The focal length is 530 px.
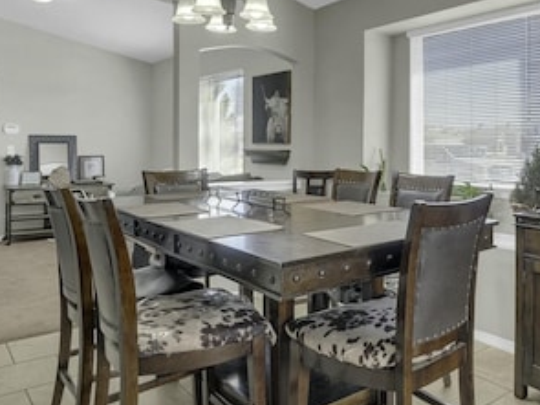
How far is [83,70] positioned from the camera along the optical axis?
7.91 metres

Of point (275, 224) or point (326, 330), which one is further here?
point (275, 224)

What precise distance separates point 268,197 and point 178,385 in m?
1.07

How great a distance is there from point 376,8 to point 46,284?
3663mm

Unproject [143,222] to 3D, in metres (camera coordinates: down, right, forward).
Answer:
(0.07, -0.51, 2.42)

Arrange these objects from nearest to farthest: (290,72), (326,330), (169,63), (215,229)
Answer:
1. (326,330)
2. (215,229)
3. (290,72)
4. (169,63)

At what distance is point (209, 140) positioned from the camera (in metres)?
7.50

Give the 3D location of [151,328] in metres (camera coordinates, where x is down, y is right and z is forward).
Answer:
(0.41, -0.37, 1.90)

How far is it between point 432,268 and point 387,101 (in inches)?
114

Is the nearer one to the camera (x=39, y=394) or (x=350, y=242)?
(x=350, y=242)

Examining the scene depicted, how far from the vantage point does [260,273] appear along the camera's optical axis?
1.67 m

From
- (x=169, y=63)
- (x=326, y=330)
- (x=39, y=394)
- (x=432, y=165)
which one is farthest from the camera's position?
(x=169, y=63)

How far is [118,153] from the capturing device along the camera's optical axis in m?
8.35

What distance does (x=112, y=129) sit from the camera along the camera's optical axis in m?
8.25

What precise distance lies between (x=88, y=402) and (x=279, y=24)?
330cm

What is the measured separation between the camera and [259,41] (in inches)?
177

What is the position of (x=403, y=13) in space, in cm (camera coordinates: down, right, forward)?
(-140, 99, 370)

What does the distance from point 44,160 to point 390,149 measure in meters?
5.28

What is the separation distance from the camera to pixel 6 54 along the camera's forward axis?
24.0ft

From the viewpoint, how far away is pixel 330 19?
4.49 m

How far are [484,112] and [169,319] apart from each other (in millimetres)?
2616

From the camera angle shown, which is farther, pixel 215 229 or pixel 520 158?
pixel 520 158

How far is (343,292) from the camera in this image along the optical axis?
2.72 metres
